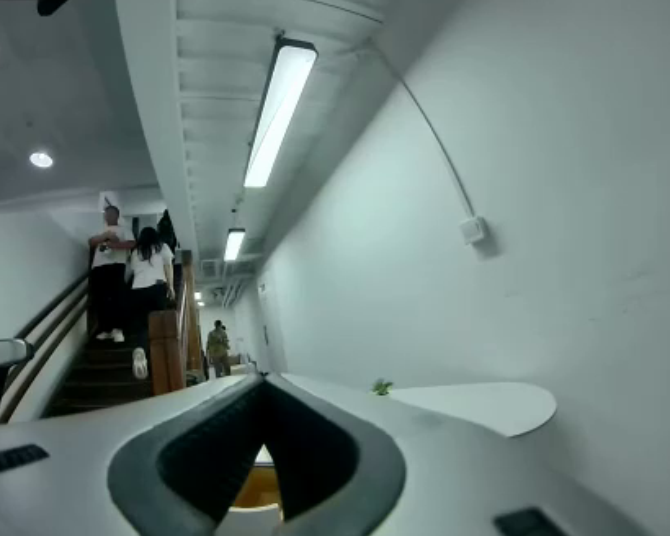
Question: The point at (59, 358) and the point at (259, 223): distance (feet)? Just the number.
Answer: 10.3

Question: The point at (273, 102) vs the point at (167, 201): is the first one farther from the camera? True or false?
Answer: False.

Question: How distant is the point at (432, 67) from the point at (432, 190) (feet)? Just the number.
Answer: 2.0

